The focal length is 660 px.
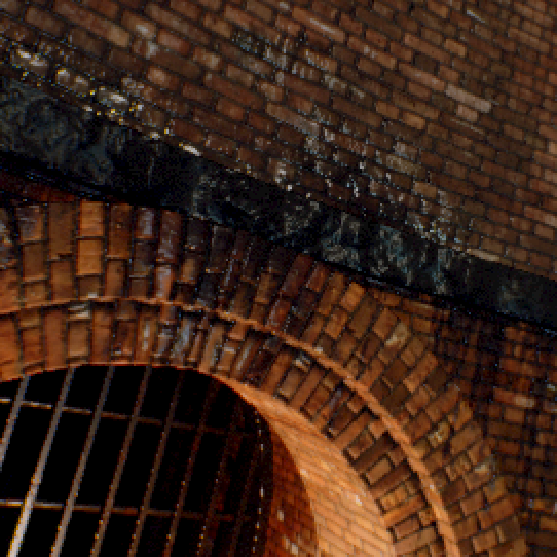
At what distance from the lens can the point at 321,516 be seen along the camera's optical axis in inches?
168

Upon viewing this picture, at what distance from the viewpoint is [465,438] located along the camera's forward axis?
3571 millimetres

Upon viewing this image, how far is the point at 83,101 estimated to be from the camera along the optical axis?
2828 mm

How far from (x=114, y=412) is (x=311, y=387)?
2.82 metres

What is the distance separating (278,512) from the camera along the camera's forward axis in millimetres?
6245

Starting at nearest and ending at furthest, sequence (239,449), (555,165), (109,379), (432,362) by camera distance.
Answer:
(432,362)
(555,165)
(109,379)
(239,449)

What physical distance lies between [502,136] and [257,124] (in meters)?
1.60

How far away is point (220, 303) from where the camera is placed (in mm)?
3076

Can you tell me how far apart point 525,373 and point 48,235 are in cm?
273

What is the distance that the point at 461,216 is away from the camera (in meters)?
3.76

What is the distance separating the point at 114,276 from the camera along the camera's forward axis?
283cm

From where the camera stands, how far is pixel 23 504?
5.47m

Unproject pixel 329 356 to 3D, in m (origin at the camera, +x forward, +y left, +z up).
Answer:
(3.33, -0.28, -0.37)

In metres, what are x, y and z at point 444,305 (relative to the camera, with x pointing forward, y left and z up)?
(3.72, -0.97, -0.14)

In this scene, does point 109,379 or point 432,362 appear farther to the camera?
point 109,379

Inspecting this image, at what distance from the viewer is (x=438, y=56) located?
146 inches

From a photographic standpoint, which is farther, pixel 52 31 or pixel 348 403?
pixel 348 403

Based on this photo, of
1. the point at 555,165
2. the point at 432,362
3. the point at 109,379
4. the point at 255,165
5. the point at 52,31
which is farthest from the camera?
the point at 109,379

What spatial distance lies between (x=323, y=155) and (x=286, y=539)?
393 centimetres

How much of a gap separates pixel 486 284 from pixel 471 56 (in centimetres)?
140

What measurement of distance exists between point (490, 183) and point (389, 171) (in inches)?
27.6

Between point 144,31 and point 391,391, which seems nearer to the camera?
point 144,31

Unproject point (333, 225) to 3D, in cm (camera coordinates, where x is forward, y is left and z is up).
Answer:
(334, -30, 28)
